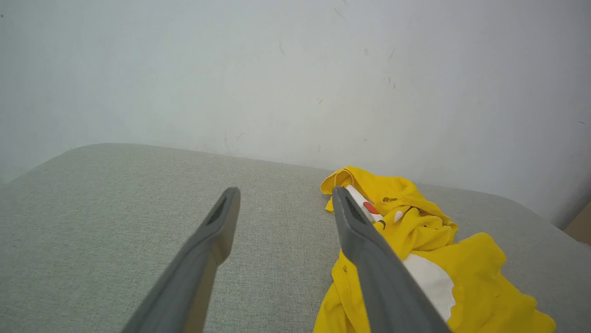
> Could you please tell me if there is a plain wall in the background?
Yes, there is a plain wall in the background.
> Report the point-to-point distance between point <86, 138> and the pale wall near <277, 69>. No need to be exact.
approximately 0.55 m
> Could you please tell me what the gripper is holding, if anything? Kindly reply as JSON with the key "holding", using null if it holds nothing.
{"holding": null}
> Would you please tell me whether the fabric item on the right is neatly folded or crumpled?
It is crumpled in a loose heap.
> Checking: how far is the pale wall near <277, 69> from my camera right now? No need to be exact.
approximately 0.54 m
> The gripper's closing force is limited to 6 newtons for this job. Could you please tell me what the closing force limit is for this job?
The closing force limit for this job is 6 newtons.
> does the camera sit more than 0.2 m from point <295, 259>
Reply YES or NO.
YES
